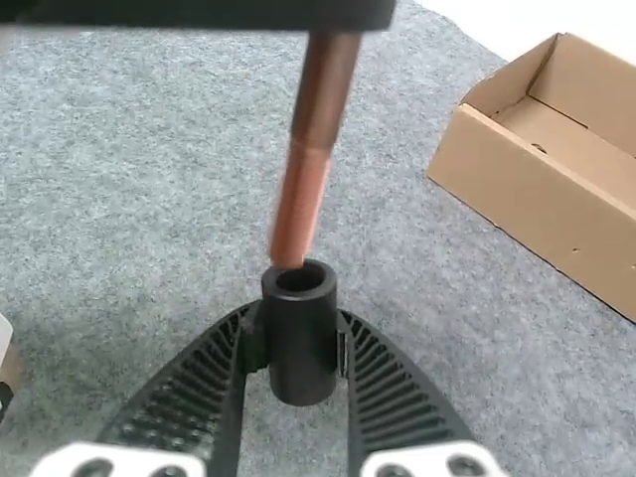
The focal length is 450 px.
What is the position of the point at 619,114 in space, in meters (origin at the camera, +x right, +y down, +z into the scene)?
(0.268, -0.114, 0.413)

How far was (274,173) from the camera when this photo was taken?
330 mm

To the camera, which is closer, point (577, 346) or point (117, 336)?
point (117, 336)

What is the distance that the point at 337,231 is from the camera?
12.12 inches

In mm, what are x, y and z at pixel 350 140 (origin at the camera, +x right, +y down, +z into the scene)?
(18, -81, 367)

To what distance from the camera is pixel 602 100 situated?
41.6 centimetres

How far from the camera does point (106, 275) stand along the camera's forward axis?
260 millimetres

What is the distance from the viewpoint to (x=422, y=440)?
77mm

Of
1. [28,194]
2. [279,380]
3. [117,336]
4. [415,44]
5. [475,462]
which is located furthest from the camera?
[415,44]

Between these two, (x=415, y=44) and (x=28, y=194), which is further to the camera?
(x=415, y=44)

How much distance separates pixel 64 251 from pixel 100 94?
5.79 inches

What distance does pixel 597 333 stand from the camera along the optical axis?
295 millimetres

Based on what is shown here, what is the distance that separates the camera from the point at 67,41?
1.244 feet

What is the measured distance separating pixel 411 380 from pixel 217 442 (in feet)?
0.13

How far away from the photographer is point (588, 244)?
0.29 metres

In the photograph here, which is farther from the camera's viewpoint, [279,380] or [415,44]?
[415,44]

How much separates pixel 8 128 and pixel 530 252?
380 millimetres

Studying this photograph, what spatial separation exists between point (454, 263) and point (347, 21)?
25.1 centimetres

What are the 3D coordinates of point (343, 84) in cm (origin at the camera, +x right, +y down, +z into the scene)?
(0.3, -3.2, 9.3)

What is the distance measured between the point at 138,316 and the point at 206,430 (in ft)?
0.63

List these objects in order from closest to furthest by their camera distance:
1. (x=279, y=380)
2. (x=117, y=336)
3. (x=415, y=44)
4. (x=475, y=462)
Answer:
(x=475, y=462) → (x=279, y=380) → (x=117, y=336) → (x=415, y=44)

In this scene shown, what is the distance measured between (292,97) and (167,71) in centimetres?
10.6

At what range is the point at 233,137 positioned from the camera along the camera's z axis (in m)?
0.34
